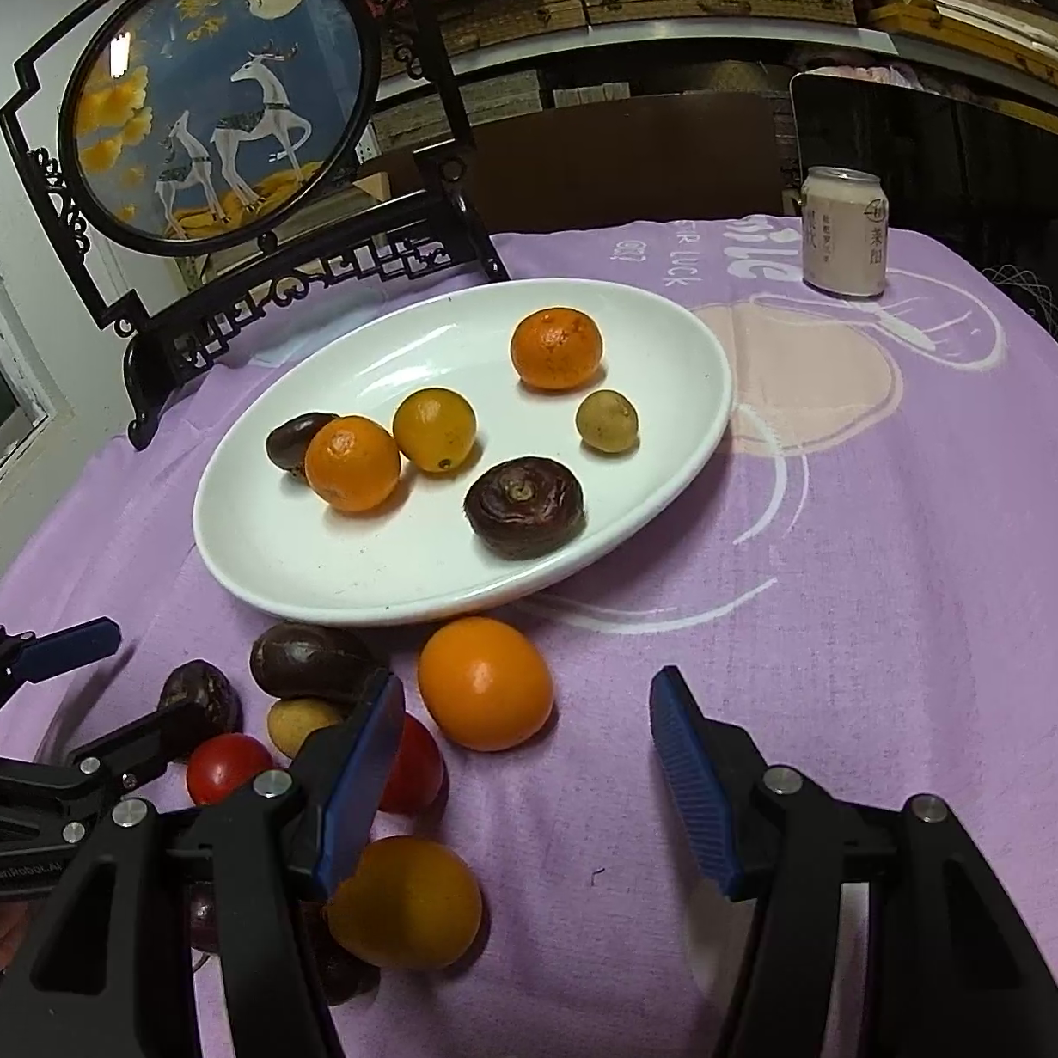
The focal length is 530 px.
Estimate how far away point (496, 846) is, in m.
0.126
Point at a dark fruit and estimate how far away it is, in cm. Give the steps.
Position in the image: (526, 505)
Edges: (475, 532), (577, 481)
Apparent size = sqrt((577 - 475)^2 + (532 - 481)^2) = 114 px
Actual size ≈ 3.9 cm
Depth = focal length * actual size / apparent size = 530 * 3.9 / 114 = 18.1 cm
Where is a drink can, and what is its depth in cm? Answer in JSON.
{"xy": [840, 203], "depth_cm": 24.5}
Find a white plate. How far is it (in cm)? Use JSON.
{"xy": [272, 544], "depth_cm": 22.0}
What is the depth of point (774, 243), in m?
0.379
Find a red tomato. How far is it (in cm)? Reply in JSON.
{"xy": [416, 777], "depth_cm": 12.8}
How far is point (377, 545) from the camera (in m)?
0.208
